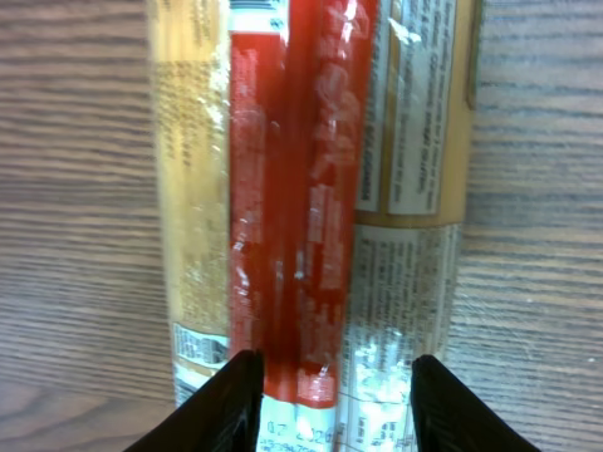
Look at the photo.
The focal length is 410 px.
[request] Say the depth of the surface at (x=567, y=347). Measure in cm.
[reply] Its depth is about 11.7 cm.
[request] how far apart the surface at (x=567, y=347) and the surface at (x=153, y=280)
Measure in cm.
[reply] That's roughly 13.9 cm.
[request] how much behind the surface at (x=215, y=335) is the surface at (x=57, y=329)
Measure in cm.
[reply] Estimated 5.7 cm.
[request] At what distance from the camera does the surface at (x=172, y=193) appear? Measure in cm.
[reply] Estimated at 10.8 cm.
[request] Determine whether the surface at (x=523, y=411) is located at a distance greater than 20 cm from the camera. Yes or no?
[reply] No.
